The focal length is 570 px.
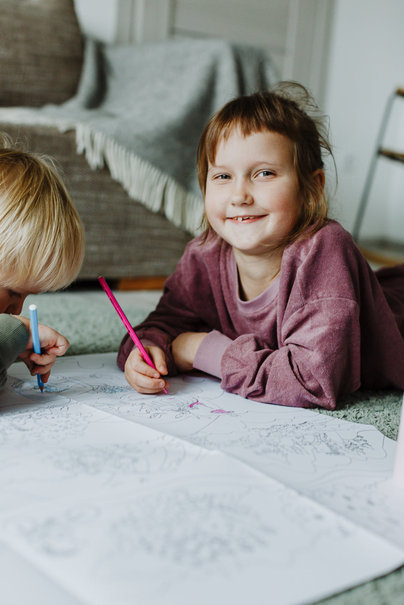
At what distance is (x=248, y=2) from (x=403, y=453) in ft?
8.70

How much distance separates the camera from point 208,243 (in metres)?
0.92

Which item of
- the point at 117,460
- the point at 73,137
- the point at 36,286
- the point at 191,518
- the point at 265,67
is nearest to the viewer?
the point at 191,518

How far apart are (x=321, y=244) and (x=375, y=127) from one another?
8.64ft

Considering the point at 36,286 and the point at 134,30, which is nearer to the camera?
the point at 36,286

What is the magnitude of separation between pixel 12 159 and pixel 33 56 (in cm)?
120

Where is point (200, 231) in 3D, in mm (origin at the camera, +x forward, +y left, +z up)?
(1391, 4, 172)

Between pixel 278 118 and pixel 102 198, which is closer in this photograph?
pixel 278 118

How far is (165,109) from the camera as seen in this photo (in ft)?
5.33

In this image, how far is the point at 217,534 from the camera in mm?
405

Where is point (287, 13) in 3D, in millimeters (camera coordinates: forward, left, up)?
(2797, -421, 1419)

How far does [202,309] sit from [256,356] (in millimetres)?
205

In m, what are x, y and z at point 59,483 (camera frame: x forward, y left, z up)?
(0.46, 0.12, -0.15)

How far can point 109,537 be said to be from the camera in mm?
390

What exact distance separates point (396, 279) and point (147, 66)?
1.13 metres

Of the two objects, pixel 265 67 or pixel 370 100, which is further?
pixel 370 100

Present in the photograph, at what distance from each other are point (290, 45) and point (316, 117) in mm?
2239

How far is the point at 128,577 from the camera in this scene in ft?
1.16

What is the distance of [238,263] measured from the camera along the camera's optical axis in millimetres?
863

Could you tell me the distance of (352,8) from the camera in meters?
2.92

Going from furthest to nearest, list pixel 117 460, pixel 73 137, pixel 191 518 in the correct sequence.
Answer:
pixel 73 137 > pixel 117 460 > pixel 191 518

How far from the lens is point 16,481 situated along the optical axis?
46cm

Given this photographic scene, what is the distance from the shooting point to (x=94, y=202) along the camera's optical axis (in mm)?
1508
